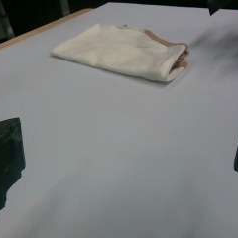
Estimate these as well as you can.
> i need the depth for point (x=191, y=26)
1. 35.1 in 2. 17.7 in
2
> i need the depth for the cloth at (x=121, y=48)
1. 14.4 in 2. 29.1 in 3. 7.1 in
1
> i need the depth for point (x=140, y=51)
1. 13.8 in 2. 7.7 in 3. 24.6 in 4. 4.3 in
1
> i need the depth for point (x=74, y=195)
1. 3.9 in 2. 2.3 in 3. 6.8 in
3
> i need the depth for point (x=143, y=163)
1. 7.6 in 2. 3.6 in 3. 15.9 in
1
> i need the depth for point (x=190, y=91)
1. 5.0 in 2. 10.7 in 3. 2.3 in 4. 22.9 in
2
